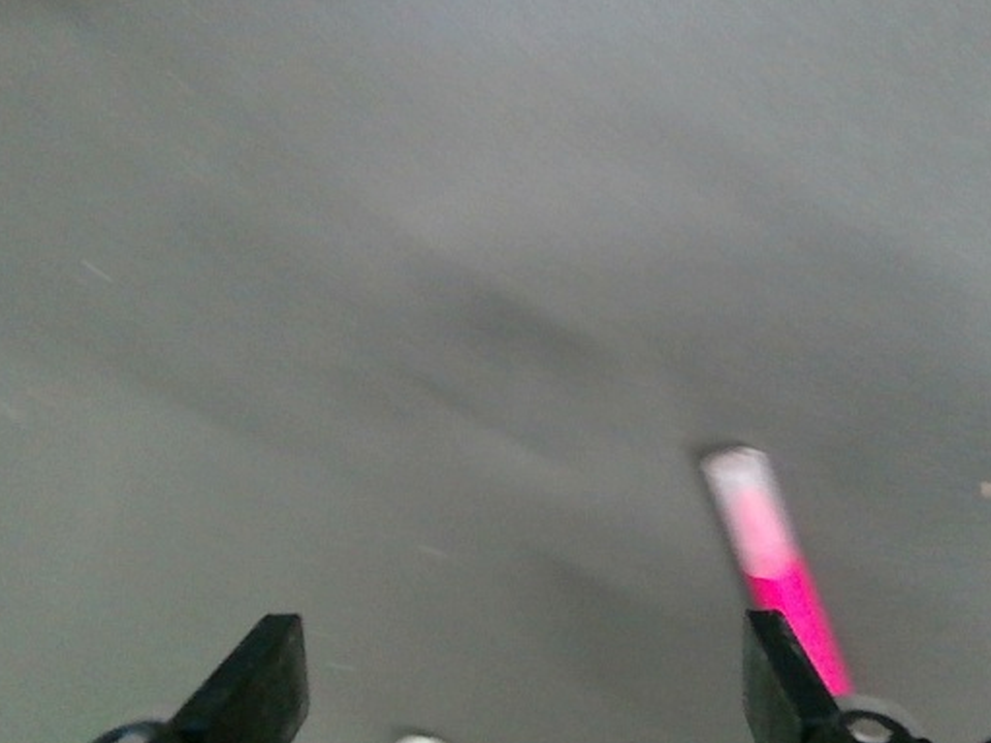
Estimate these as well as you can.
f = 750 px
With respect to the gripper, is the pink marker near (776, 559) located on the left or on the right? Right.
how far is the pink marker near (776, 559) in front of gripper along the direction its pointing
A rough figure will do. 0.06 meters.
